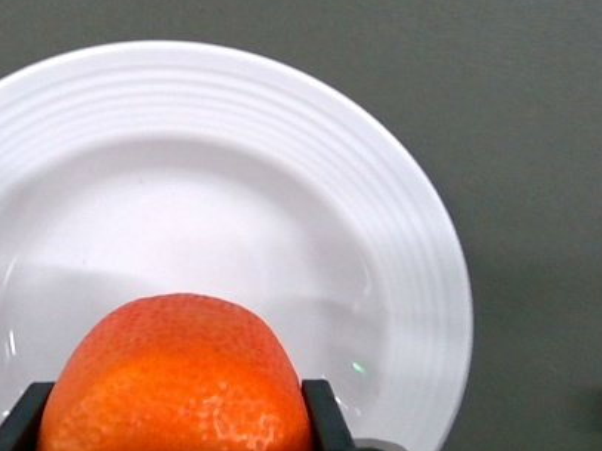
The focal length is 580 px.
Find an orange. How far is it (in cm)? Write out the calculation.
Location: (178, 423)
Opposite edges: (40, 428), (309, 428)
Apparent span = 309 - 40 = 269 px
Real span ≈ 6.0 cm
Depth = focal length · real span / apparent span = 580 · 6.0 / 269 = 12.9 cm
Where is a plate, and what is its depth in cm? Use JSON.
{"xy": [169, 179], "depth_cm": 20.9}
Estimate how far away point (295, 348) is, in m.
0.232
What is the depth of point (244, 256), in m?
0.222
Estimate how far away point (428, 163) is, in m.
0.223
